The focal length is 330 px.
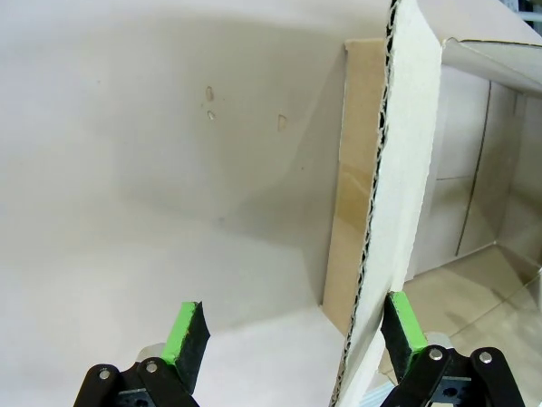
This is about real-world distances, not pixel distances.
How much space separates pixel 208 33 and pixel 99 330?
24.0cm

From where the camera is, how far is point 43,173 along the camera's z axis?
0.584 ft

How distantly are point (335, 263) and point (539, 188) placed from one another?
34.1cm

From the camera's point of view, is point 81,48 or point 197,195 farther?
point 197,195

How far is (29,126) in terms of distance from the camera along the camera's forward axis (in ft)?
0.540

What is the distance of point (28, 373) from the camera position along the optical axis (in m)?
0.211

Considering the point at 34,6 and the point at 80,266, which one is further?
the point at 80,266

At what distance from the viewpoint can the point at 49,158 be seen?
177mm

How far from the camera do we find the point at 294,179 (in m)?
0.258

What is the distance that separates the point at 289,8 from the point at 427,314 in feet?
1.008

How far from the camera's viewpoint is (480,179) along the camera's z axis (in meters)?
0.368

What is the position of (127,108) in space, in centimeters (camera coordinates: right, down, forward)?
(-9.1, -6.1, 18.9)

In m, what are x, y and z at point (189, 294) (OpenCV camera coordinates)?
(-0.066, 0.073, 0.254)

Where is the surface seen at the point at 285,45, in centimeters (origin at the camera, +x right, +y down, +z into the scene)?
(1.0, -11.3, 21.7)

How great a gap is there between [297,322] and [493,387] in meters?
0.259

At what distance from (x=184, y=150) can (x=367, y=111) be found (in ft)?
0.436

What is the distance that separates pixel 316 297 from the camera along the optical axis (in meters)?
0.315

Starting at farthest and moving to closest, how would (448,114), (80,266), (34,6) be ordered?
(448,114) > (80,266) > (34,6)

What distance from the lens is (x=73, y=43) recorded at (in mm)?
160

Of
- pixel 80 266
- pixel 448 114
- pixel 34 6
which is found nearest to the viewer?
pixel 34 6

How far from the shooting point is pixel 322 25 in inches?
8.72

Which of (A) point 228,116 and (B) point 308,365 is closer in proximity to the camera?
(A) point 228,116

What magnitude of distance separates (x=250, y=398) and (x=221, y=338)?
115 millimetres
